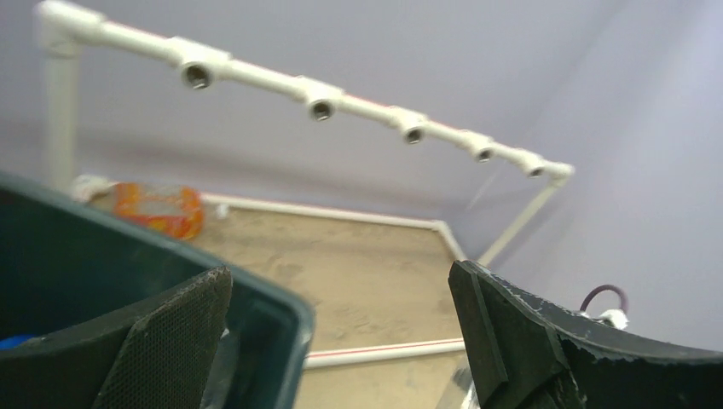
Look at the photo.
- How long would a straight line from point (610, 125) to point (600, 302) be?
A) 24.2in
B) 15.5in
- B
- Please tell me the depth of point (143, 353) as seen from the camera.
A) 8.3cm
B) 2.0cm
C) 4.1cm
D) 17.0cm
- A
